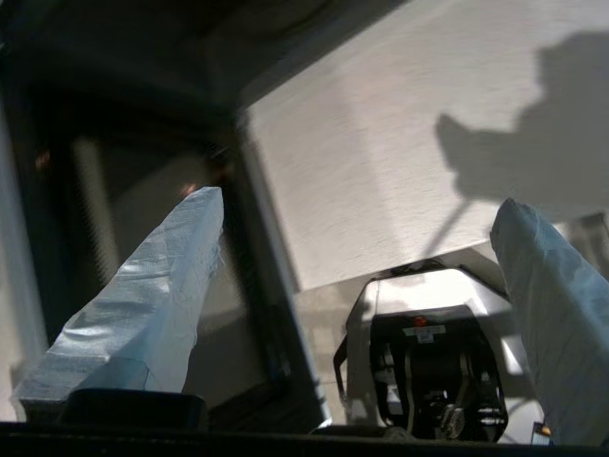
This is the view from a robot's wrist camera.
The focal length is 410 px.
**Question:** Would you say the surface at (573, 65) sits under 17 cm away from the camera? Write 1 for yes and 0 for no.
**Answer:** 0

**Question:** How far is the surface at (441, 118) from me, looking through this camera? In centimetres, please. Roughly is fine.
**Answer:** It's about 39 cm away.

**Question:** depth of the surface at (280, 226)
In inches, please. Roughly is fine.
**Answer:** About 20 in from the camera.

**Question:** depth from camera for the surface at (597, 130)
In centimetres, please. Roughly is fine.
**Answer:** The surface at (597, 130) sits about 32 cm away.

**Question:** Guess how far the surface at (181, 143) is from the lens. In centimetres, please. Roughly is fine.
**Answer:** Depth: 47 cm.

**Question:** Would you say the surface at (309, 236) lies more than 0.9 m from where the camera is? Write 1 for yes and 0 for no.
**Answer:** 0

